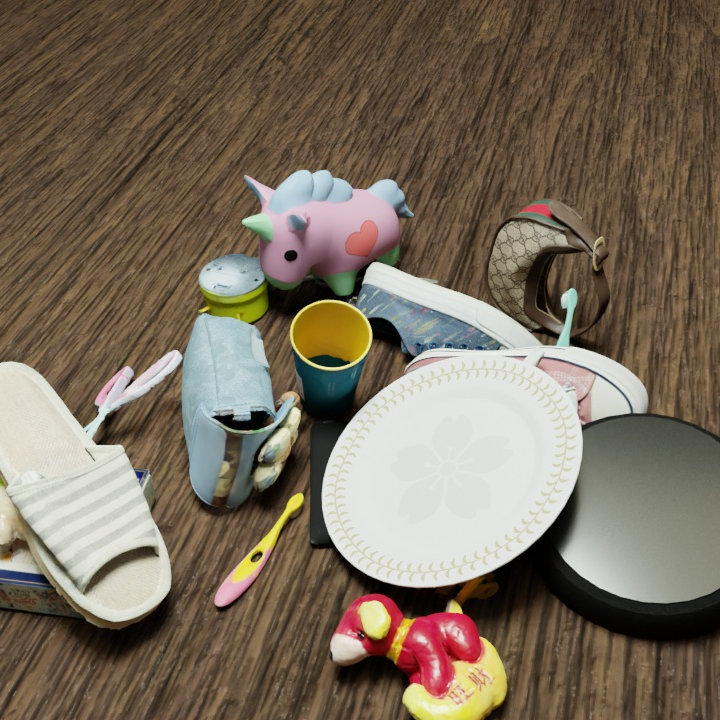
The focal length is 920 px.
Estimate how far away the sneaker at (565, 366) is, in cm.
89.0
